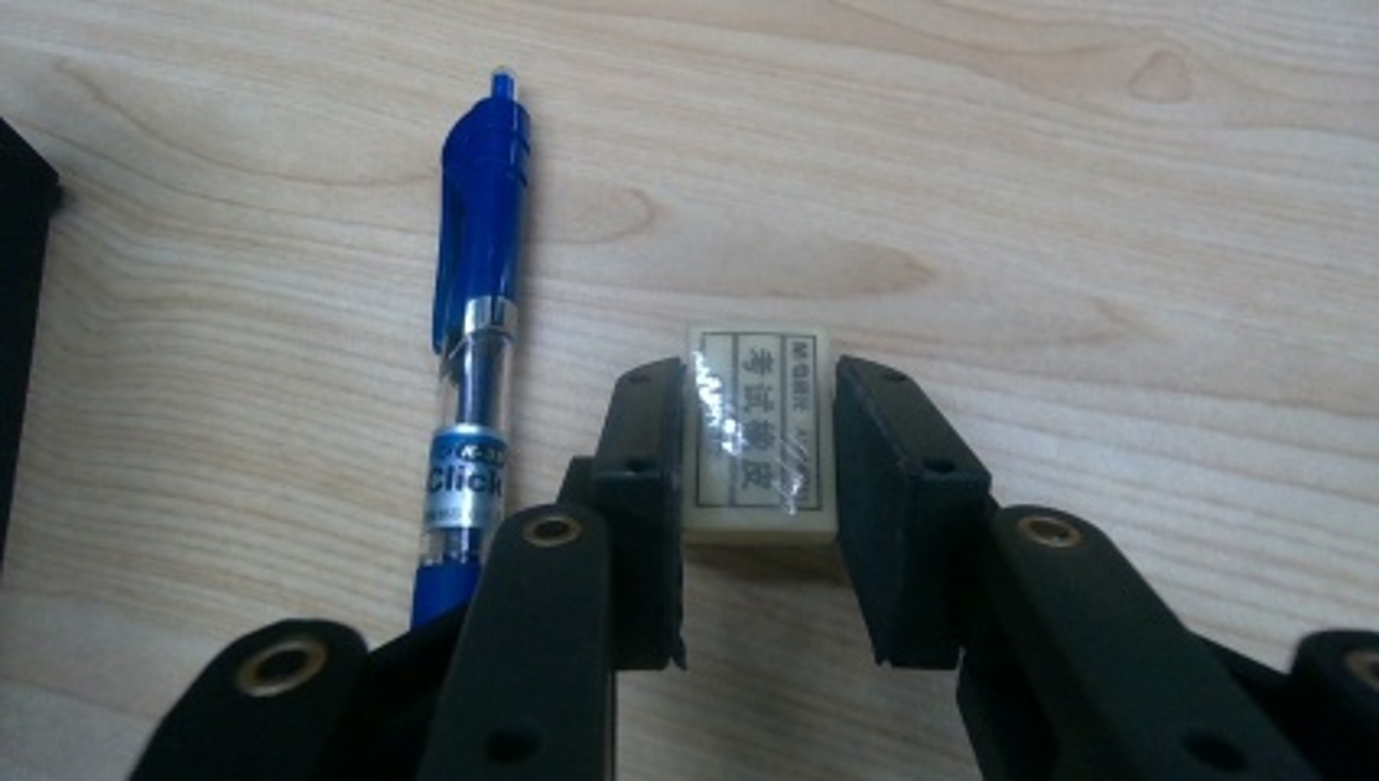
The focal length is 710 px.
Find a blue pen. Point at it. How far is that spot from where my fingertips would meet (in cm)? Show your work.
Where the fingertips would meet: pixel (744, 431), depth ≈ 11.2 cm
Blue pen: pixel (486, 144), depth ≈ 12.8 cm
Ahead = object depth - fingertip depth = 12.8 - 11.2 = 1.6 cm
Right of the fingertips ≈ -4.6 cm
Down from the fingertips ≈ -5.1 cm
Total distance = √(ahead² + right² + down²) = √(1.6² + (-4.6)² + (-5.1)²) = 7.1 cm
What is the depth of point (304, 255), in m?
0.13
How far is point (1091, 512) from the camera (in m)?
0.11
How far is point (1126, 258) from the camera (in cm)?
12.6
